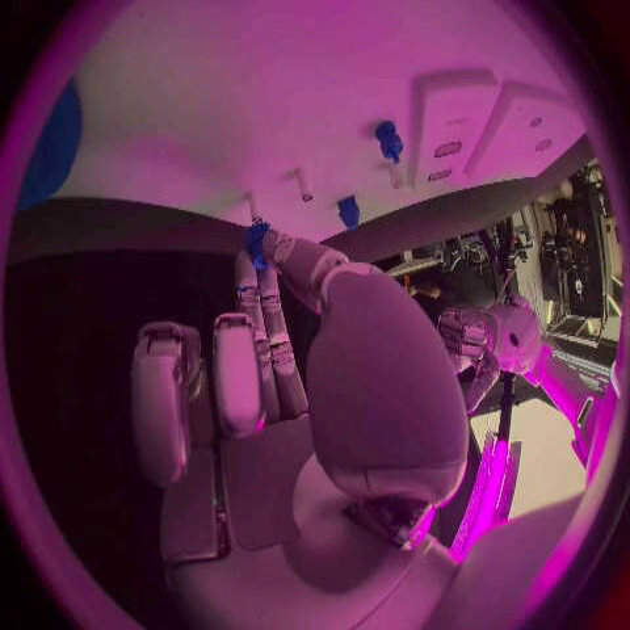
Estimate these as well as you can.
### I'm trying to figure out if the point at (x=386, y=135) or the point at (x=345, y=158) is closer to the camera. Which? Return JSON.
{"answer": "point at (x=386, y=135)"}

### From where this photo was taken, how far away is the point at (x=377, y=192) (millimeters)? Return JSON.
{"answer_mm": 159}

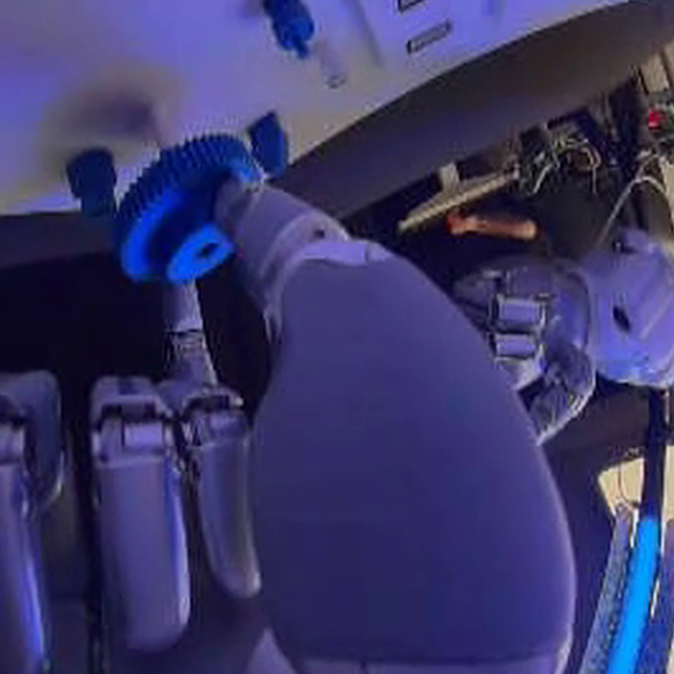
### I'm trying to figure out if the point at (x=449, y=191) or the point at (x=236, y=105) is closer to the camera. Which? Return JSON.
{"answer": "point at (x=236, y=105)"}

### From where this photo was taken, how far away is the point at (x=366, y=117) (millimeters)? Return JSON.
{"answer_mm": 232}

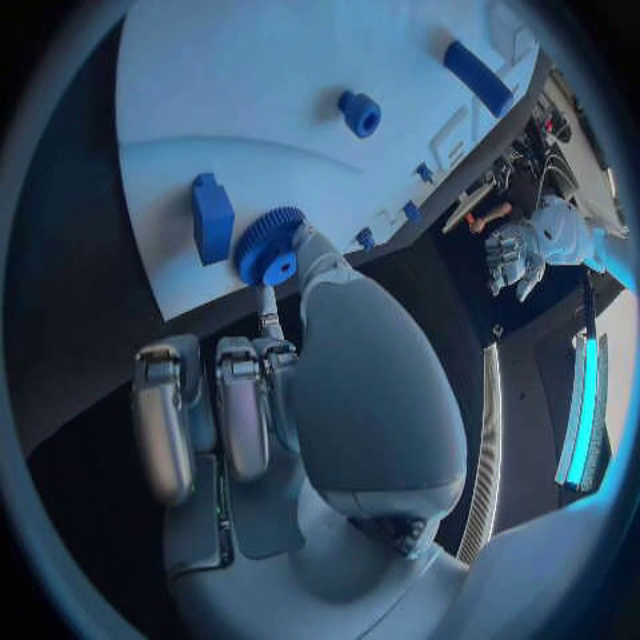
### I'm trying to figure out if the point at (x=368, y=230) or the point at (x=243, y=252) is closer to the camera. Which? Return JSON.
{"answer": "point at (x=243, y=252)"}

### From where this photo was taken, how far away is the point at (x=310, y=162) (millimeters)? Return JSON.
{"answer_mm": 85}

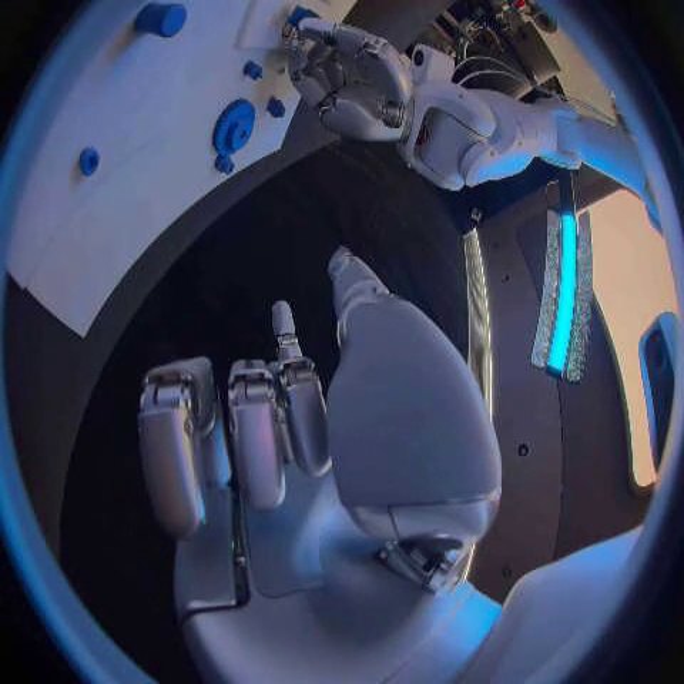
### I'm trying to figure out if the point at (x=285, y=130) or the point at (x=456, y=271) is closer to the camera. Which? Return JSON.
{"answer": "point at (x=285, y=130)"}

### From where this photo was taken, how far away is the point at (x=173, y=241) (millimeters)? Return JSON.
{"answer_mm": 212}

